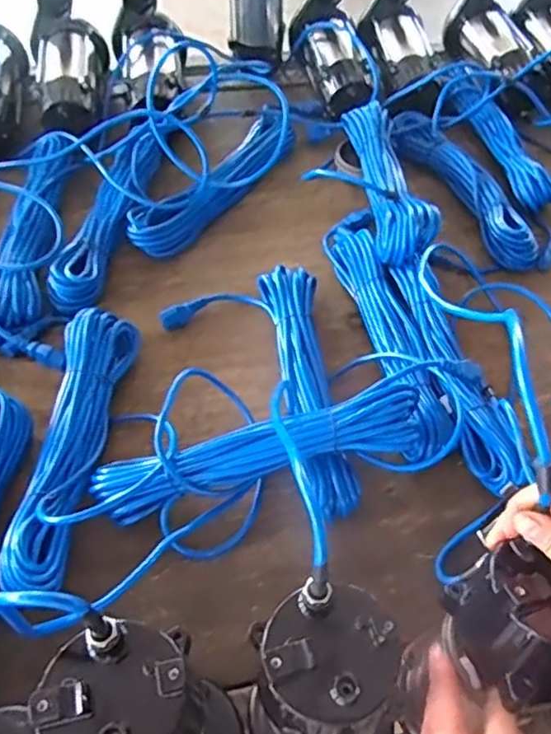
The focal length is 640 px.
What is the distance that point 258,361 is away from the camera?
31.63 inches

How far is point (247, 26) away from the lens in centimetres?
115.8

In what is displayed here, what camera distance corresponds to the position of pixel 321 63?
3.717 feet

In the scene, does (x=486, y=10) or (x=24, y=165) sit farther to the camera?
(x=486, y=10)

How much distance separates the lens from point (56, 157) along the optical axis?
98.9 cm

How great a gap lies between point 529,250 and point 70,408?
25.32 inches

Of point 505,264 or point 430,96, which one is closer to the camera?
point 505,264

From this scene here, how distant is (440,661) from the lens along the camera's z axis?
403 mm

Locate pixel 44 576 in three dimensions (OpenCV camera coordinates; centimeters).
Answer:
(-21.0, 19.2, 59.5)

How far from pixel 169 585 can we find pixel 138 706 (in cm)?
26.1

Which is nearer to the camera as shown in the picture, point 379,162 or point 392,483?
point 392,483

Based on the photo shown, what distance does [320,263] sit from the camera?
0.93 meters

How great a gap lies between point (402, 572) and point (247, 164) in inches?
26.79

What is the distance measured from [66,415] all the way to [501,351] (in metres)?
0.54

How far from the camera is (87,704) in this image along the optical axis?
0.37 m

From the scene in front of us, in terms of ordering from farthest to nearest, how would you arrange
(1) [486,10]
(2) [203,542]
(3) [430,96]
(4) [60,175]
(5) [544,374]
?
(1) [486,10] > (3) [430,96] > (4) [60,175] > (5) [544,374] > (2) [203,542]

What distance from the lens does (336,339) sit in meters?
0.85

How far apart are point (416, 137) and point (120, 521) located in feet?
2.49

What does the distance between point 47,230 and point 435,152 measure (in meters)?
0.60

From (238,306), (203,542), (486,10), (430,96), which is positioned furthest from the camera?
(486,10)

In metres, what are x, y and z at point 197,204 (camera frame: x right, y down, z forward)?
(-0.108, -0.228, 0.937)

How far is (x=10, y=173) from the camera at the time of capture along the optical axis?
1050 mm

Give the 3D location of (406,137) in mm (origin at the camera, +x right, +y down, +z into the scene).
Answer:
(213, -372, 1058)
